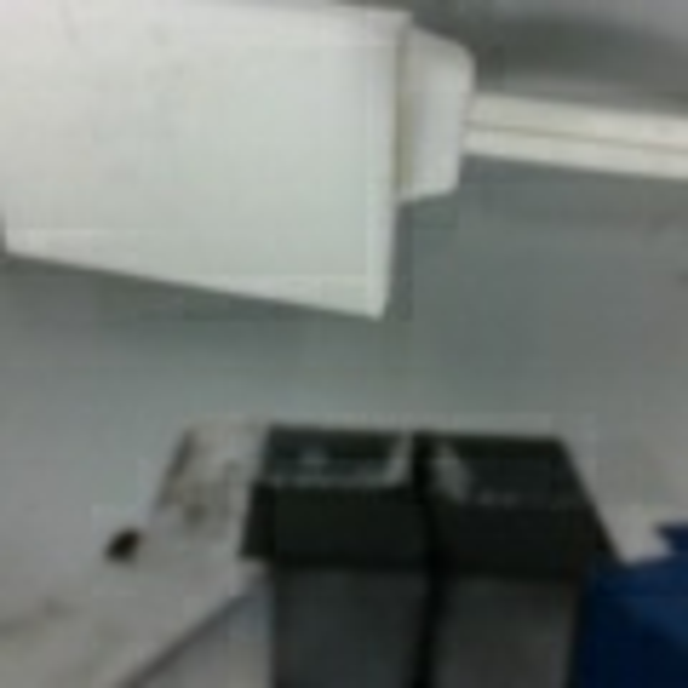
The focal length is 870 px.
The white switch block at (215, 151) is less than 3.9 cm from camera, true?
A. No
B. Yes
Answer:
A
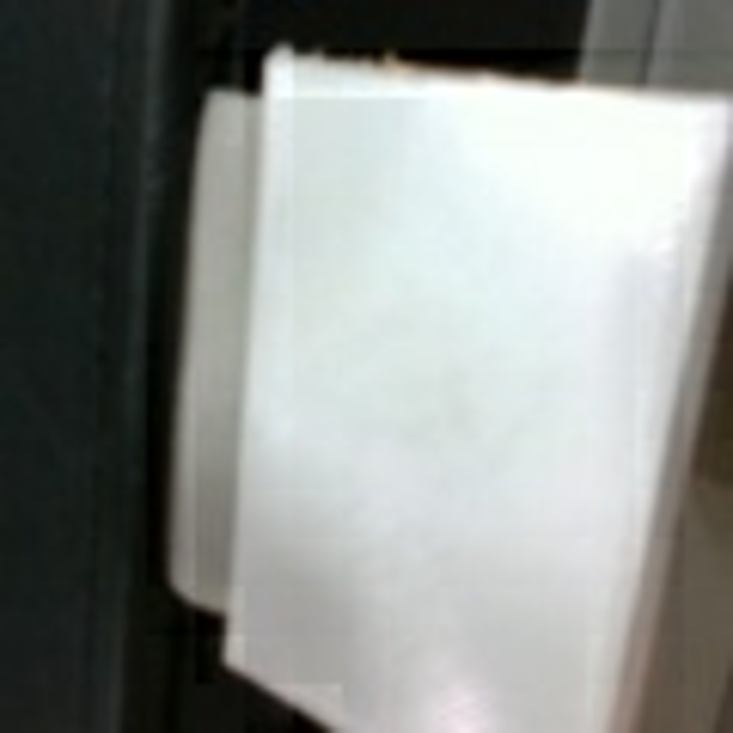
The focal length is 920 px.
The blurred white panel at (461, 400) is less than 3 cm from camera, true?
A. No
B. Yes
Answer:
A
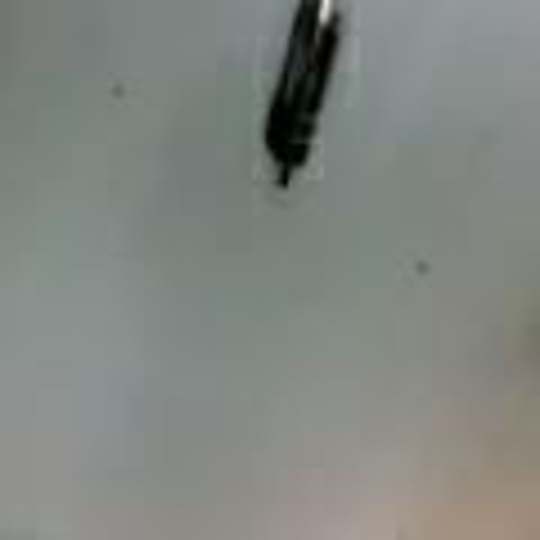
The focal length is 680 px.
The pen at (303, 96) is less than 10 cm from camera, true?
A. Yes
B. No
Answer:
B
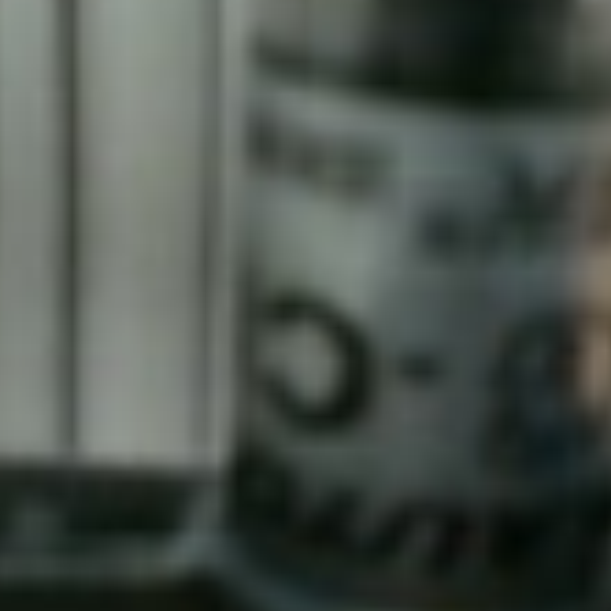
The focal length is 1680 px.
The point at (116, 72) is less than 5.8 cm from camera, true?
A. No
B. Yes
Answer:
A
